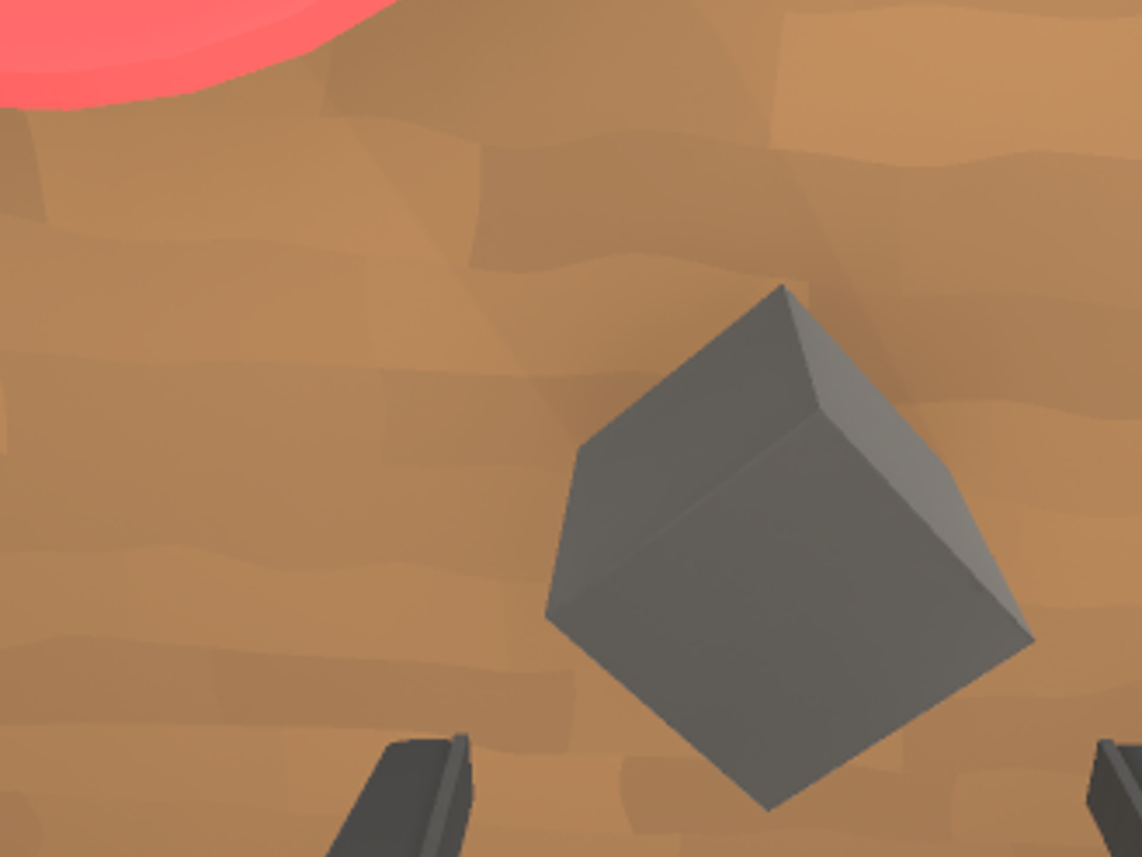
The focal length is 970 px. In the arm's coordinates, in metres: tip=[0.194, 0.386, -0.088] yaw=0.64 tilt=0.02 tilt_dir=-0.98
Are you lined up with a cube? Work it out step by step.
Cube: at (775, 560)
Where the gripper would land: (772, 689)
Error right in the image ≈ 0.000 m
Error up in the image ≈ 0.015 m
Image right, in the arm's axes = (cos(yaw), sin(yaw)) = (cos(0.64), sin(0.64)) = (0.802, 0.597)
Image up, in the arm's axes = (-sin(yaw), cos(yaw)) = (-0.597, 0.802)
Move = error right · image right + error up · image up = 0.000 · (0.802, 0.597) + 0.015 · (-0.597, 0.802) = (-0.009, 0.012) m
Goal = tip + move = (0.194, 0.386) + (-0.009, 0.012) = (0.185, 0.398) m
Length of the move = √((-0.009)² + 0.012²) = 0.015 m
Lined up (within 0.02 m)? 0.015 < 0.02, so yes
